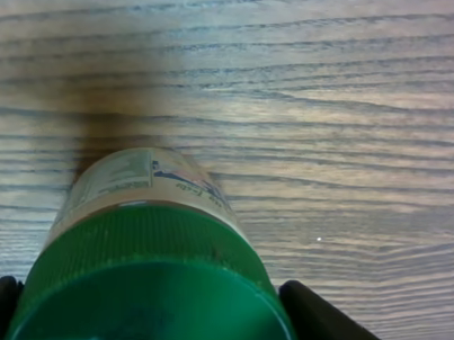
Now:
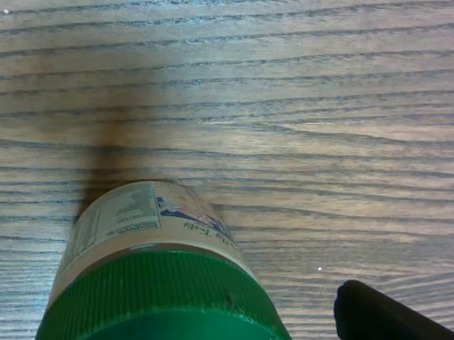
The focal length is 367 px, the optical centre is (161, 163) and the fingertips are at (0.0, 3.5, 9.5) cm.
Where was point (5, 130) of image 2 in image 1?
[0, 97]
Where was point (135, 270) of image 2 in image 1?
[121, 223]
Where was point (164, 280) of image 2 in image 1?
[149, 232]
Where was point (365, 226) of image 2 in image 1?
[365, 196]
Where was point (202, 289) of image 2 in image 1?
[187, 242]
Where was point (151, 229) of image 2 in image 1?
[142, 188]
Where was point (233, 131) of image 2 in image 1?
[232, 98]
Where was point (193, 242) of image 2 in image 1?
[183, 201]
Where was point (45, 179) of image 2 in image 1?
[42, 148]
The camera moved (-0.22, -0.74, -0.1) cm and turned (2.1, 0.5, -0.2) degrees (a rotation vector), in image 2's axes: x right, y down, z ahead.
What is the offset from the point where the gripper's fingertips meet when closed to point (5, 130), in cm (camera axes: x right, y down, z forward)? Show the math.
Same point in image 1: (0, 97)
Lens distortion: small
Without the rotation = (0, 97) rotated by (-2.1, -0.5, 0.2) degrees = (-3, 110)
Parallax in y = 110 - 130 = -20 px
Pixels from centre = 110 - 163 = -53 px
Depth = (focal length * move down - pixels from centre * move ahead) / parallax = (367 * (-0.74) - (-53) * (-0.1)) / (-20) = (-271.58 - 5.3) / (-20) = -276.88 / (-20) = 13.8 cm
Right of the camera = (x - centre x) * depth / focal length = (5 - 161) * 13.8 / 367 = -5.9 cm
Down from the camera = (y - centre y) * depth / focal length = (130 - 163) * 13.8 / 367 = -1.2 cm
From the fingertips = (right, down, depth) - fingertips = (-5.9, -1.2, 13.8) - (0.0, 3.5, 9.5) = (-5.9, -4.7, 4.3) cm
Between the fingers? no
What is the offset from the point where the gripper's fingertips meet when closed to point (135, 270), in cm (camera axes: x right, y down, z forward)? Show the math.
Same point in image 1: (121, 223)
Lens distortion: small
Without the rotation = (121, 223) rotated by (-2.1, -0.5, 0.2) degrees = (117, 237)
Parallax in y = 237 - 270 = -33 px
Pixels from centre = 237 - 163 = 74 px
Depth = (focal length * move down - pixels from centre * move ahead) / parallax = (367 * (-0.74) - 74 * (-0.1)) / (-33) = (-271.58 - (-7.4)) / (-33) = -264.18 / (-33) = 8.0 cm
Right of the camera = (x - centre x) * depth / focal length = (135 - 161) * 8.0 / 367 = -0.6 cm
Down from the camera = (y - centre y) * depth / focal length = (270 - 163) * 8.0 / 367 = 2.3 cm
From the fingertips = (right, down, depth) - fingertips = (-0.6, 2.3, 8.0) - (0.0, 3.5, 9.5) = (-0.6, -1.2, -1.5) cm
Between the fingers? maybe
